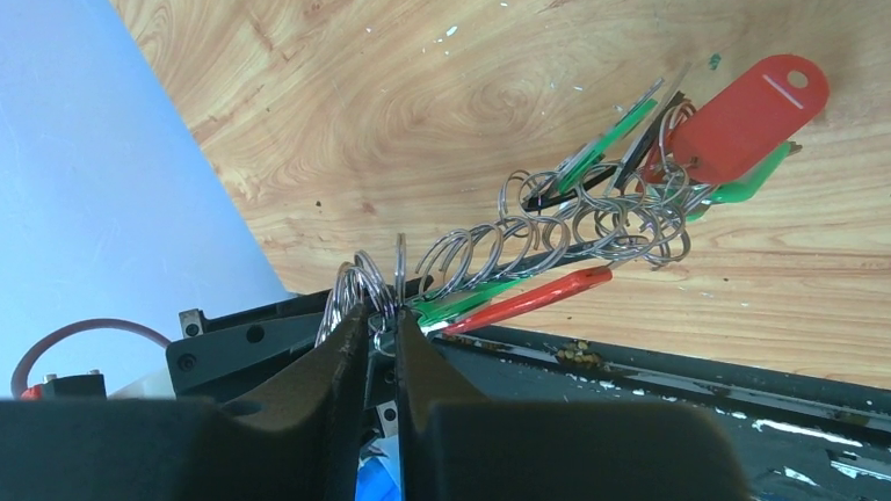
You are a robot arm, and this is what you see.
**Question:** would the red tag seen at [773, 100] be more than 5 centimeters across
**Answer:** No.

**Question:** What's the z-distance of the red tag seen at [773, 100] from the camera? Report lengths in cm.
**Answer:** 14.2 centimeters.

